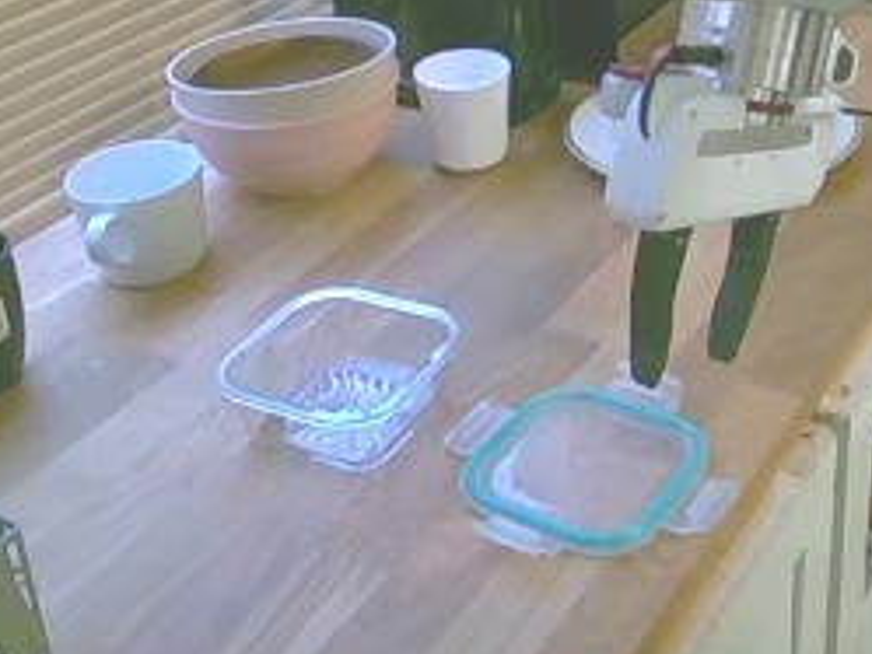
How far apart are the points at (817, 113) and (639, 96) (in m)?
0.160
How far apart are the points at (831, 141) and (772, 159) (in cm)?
6.8
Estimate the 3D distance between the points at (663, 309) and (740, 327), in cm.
9.7
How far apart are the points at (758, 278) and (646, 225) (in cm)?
12.1
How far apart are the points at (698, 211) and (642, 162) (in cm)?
5.4
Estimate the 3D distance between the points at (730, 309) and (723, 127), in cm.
14.8
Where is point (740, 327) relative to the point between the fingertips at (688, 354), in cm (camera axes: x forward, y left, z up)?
2.3, -3.5, 1.4
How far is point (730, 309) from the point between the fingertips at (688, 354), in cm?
4.6
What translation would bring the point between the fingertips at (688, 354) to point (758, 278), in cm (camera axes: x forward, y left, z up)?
2.2, -4.6, 4.4
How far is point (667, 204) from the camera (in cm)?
72.4
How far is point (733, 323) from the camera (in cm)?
85.2
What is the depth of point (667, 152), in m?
0.714
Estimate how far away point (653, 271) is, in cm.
76.9
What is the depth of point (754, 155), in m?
0.788
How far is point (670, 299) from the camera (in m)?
0.769
